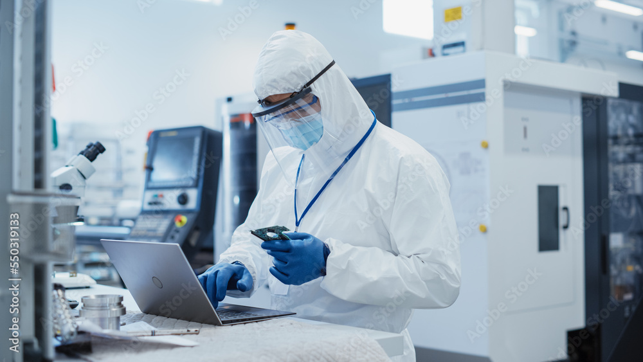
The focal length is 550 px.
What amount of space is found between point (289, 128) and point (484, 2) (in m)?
1.89

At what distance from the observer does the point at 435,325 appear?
285cm

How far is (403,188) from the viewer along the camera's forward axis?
57.1 inches

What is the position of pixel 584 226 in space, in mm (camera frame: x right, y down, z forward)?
(1596, 277, 3318)

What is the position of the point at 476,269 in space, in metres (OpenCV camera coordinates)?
(0.78, 0.44, 2.75)

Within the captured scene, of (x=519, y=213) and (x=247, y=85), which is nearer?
(x=519, y=213)

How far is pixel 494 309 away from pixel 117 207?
3170mm

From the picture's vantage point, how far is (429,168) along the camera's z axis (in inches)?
58.6

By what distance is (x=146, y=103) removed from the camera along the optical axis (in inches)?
222

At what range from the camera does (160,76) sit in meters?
5.70

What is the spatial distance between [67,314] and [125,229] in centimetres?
270

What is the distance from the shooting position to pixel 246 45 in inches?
241

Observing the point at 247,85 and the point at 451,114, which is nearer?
the point at 451,114

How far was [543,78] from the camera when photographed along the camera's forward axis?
300cm

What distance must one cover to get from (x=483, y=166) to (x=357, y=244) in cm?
147

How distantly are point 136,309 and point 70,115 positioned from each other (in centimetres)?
445

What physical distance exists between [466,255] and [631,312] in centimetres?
161

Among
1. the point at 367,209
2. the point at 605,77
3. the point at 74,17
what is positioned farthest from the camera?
the point at 74,17

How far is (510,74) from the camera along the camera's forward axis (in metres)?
2.84

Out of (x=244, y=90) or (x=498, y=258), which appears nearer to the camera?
(x=498, y=258)

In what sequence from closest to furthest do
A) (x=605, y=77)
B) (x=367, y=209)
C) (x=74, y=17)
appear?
(x=367, y=209), (x=605, y=77), (x=74, y=17)

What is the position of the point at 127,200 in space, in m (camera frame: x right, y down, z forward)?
(-1.85, 0.18, 5.21)

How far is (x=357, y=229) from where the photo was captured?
151cm
